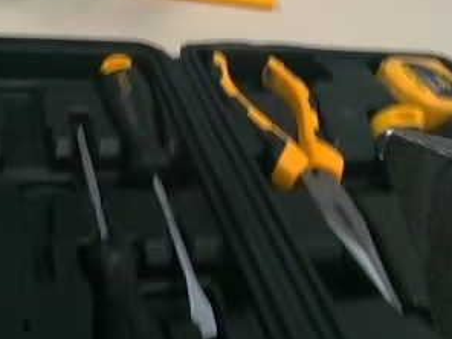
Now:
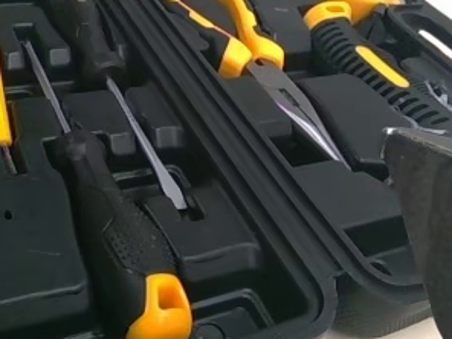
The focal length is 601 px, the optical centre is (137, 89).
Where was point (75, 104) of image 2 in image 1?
[117, 203]
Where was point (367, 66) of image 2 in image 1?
hidden
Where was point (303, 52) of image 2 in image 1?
[364, 164]
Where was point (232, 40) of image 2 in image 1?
[290, 144]
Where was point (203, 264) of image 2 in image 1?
out of view
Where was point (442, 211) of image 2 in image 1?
on the gripper
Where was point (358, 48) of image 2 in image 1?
hidden
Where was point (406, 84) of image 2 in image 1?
out of view
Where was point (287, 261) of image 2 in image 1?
out of view
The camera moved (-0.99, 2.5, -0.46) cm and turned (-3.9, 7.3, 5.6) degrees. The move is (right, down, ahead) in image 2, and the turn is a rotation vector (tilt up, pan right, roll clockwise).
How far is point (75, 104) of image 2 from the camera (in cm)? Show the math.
Same point in image 1: (117, 203)
Lens distortion: small
Corrected for the turn = (117, 203) rotated by (3.9, -7.3, -5.6) degrees = (50, 167)
Parallax in y = 167 − 104 = 63 px
Pixels from centre = 167 − 89 = 78 px
Depth = (focal length × move down − pixels from centre × move ahead) / parallax = (601 × 2.5 − 78 × (-0.46)) / 63 = (1502.5 − (-35.88)) / 63 = 1538.38 / 63 = 24.4 cm
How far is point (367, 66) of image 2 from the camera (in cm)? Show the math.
Same point in image 1: hidden, so can't triangulate
Estimated depth ≈ 28.8 cm
